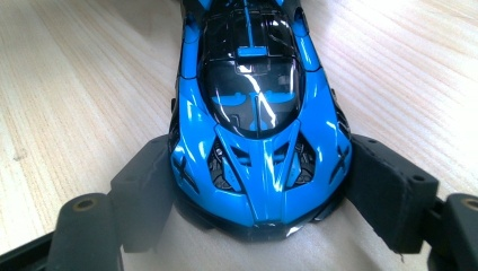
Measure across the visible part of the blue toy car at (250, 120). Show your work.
Physical size ~ 5.8 cm
Edges: (173, 120), (345, 120)
Size in the image = 345 - 173 = 172 px
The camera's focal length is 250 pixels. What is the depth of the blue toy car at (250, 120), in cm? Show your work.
Distance from the camera = focal length * physical size / size in the image = 250 * 5.8 / 172 = 8.4 cm
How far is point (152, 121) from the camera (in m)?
0.122
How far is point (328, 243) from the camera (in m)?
0.093
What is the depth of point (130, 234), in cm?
6.6
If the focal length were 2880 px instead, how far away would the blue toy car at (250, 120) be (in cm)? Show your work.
Distance from the camera = focal length * physical size / size in the image = 2880 * 5.8 / 172 = 97.1 cm
